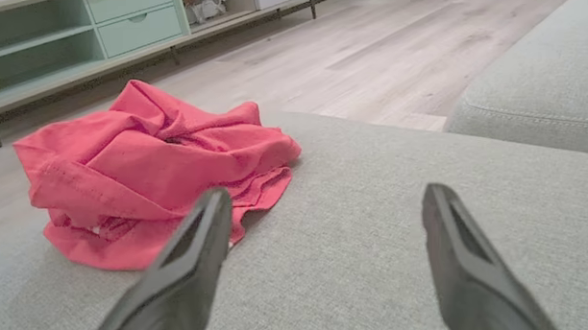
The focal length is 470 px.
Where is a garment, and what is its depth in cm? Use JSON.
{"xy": [121, 165], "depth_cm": 33.3}
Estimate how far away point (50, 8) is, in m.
2.11
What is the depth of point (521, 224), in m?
0.30
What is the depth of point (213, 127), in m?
0.41
